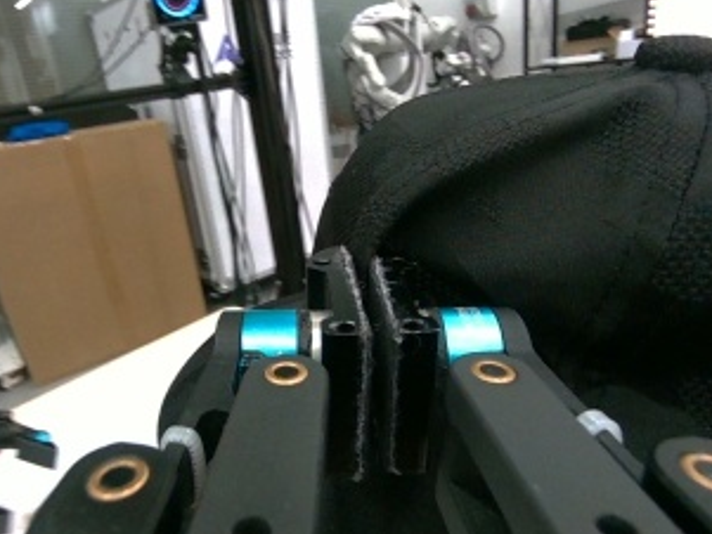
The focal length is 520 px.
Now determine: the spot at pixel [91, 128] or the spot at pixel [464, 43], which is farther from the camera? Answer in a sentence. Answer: In this photo, of the spot at pixel [91, 128] and the spot at pixel [464, 43], the more distant one is the spot at pixel [464, 43].
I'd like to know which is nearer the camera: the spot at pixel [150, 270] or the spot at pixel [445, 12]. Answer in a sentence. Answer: Between the spot at pixel [150, 270] and the spot at pixel [445, 12], the one closer to the camera is the spot at pixel [150, 270].
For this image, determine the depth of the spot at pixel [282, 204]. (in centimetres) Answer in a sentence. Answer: The depth of the spot at pixel [282, 204] is 154cm.
